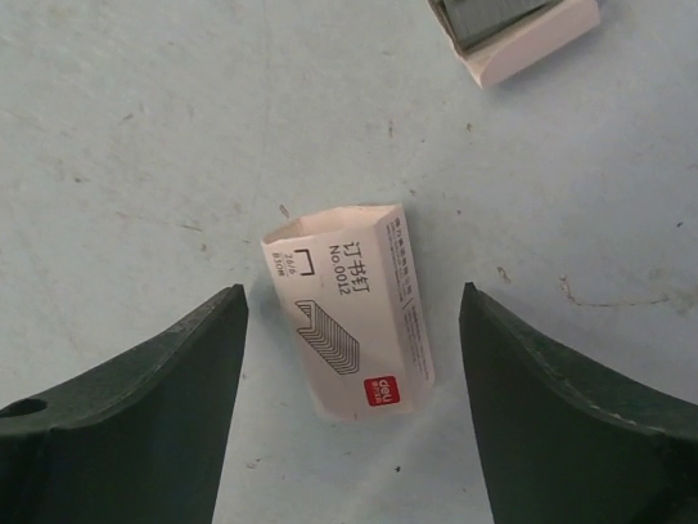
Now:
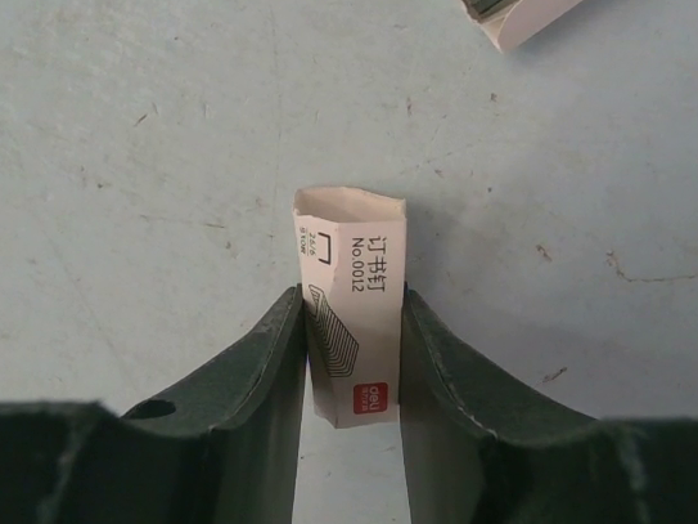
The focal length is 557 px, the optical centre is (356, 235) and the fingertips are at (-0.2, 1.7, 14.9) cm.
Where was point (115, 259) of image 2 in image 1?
[85, 254]
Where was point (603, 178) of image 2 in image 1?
[561, 209]
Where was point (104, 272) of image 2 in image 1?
[73, 266]
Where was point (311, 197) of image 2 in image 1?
[296, 223]
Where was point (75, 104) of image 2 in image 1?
[59, 97]
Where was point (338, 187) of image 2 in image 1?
[325, 210]
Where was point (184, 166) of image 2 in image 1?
[166, 167]
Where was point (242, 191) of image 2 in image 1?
[222, 196]
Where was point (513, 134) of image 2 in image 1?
[484, 162]
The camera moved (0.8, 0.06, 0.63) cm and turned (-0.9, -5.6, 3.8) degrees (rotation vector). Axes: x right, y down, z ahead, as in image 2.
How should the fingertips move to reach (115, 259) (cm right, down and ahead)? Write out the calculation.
Same point in image 1: (85, 254)
Lens distortion: small
Corrected for the turn = (85, 254) rotated by (0.9, 5.6, -3.8) degrees = (151, 260)
Shift in x = 151 - 115 = 36 px
Pixels from centre = 151 - 356 = -205 px
Depth = (focal length × move right - pixels from centre × move ahead) / shift = (557 × 0.8 - (-205) × 0.63) / 36 = (445.6 - (-129.15)) / 36 = 574.75 / 36 = 16.0 cm
Right of the camera = (x - centre x) × depth / focal length = (115 - 356) × 16.0 / 557 = -6.9 cm
Down from the camera = (y - centre y) × depth / focal length = (259 - 235) × 16.0 / 557 = 0.7 cm
Offset = (right, down, depth) - fingertips = (-6.9, 0.7, 16.0) - (-0.2, 1.7, 14.9) = (-6.7, -1.0, 1.1) cm
If I closed now, would that point be between the fingertips? no
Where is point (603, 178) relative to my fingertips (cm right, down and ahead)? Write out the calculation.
Same point in image 1: (561, 209)
Lens distortion: small
Corrected for the turn = (561, 209) rotated by (0.9, 5.6, -3.8) degrees = (623, 183)
Shift in x = 623 - 603 = 20 px
Pixels from centre = 623 - 356 = 267 px
Depth = (focal length × move right - pixels from centre × move ahead) / shift = (557 × 0.8 - 267 × 0.63) / 20 = (445.6 - 168.21) / 20 = 277.39 / 20 = 13.9 cm
Right of the camera = (x - centre x) × depth / focal length = (603 - 356) × 13.9 / 557 = 6.2 cm
Down from the camera = (y - centre y) × depth / focal length = (178 - 235) × 13.9 / 557 = -1.4 cm
Offset = (right, down, depth) - fingertips = (6.2, -1.4, 13.9) - (-0.2, 1.7, 14.9) = (6.4, -3.1, -1.0) cm
If I closed now, would that point be between the fingertips? no
